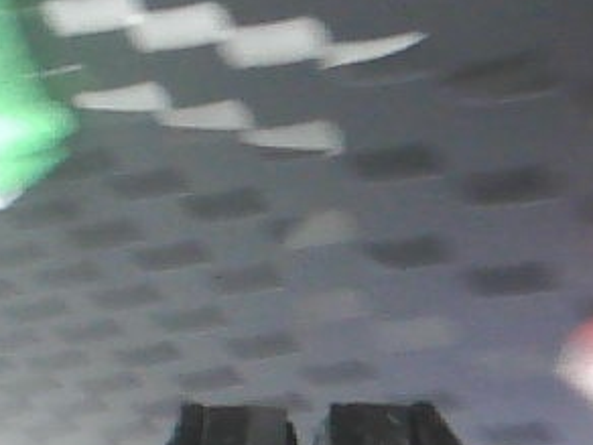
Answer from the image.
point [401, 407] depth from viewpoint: 11.4 cm
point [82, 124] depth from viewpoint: 19.0 cm
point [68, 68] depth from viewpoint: 18.3 cm
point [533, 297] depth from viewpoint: 15.6 cm
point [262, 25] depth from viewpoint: 15.2 cm
